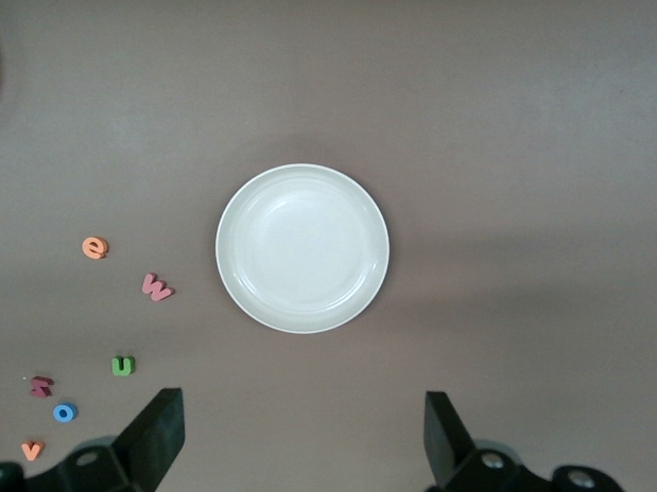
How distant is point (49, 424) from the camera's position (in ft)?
1.78

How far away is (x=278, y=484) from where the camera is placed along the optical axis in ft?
1.81

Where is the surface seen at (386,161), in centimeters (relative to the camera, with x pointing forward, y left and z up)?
(47.9, -6.8, 9.8)

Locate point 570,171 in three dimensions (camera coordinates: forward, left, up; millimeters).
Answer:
(478, -286, 88)

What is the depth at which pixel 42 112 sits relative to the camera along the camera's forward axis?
0.47m

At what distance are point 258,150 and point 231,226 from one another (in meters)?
0.09

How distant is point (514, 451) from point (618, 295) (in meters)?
0.24

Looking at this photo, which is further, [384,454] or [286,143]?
[384,454]

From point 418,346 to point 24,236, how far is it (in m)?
0.50

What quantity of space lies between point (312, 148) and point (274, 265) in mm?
145

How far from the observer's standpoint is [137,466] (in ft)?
0.38

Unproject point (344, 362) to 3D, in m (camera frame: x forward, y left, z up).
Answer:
(0.521, -0.020, -0.148)

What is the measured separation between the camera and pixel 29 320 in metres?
0.52

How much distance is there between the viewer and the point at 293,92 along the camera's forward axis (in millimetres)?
467

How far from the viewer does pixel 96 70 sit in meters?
0.47

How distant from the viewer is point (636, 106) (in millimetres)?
465

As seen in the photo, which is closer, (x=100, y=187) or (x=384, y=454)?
(x=100, y=187)

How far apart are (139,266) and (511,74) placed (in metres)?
0.49

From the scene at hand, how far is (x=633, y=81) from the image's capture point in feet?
1.51

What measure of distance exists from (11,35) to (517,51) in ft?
1.85
